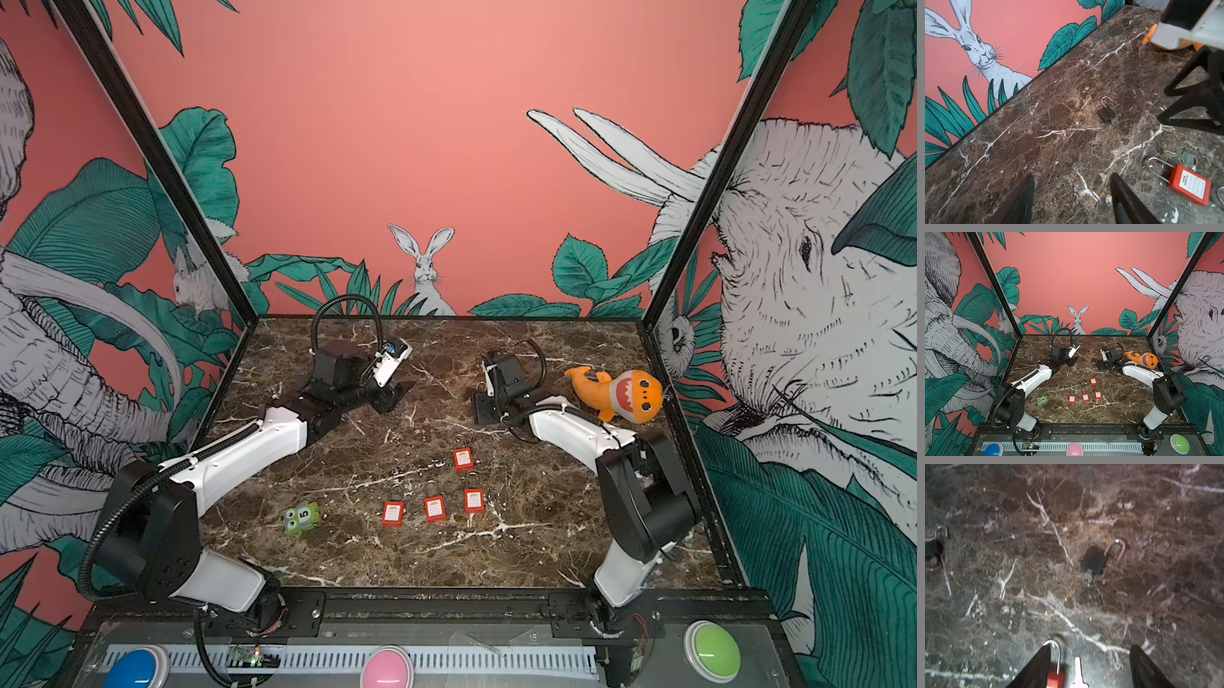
- fingertips—the small dark padlock @ column 1095, row 558 distance? Use centimeters. Just the number.
= 12.1
- fingertips—the red padlock @ column 1055, row 676 distance? Use centimeters. Just the number.
= 11.1
- fingertips—the loose pale key @ column 1078, row 669 distance? Use centimeters. Just the number.
= 10.7
